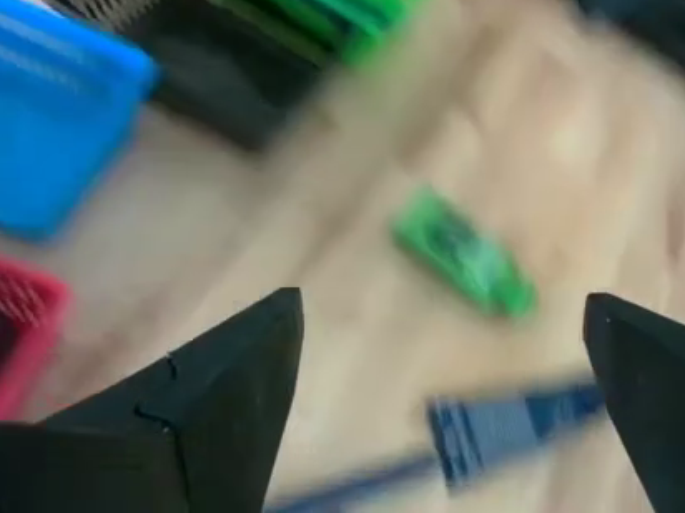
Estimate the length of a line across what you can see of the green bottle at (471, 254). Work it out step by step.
Physical size ≈ 3.6 cm
Opposite edges: (449, 283), (485, 238)
Apparent size = √((485 − 449)² + (283 − 238)²) = 58 px
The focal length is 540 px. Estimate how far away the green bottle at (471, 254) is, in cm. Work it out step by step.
Distance = focal length × physical size / apparent size = 540 × 3.6 / 58 = 33.5 cm
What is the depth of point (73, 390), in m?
0.258
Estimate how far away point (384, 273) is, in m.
0.335
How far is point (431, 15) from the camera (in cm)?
45.1
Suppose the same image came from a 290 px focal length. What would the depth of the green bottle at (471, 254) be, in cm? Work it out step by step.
Distance = focal length × physical size / apparent size = 290 × 3.6 / 58 = 18.0 cm
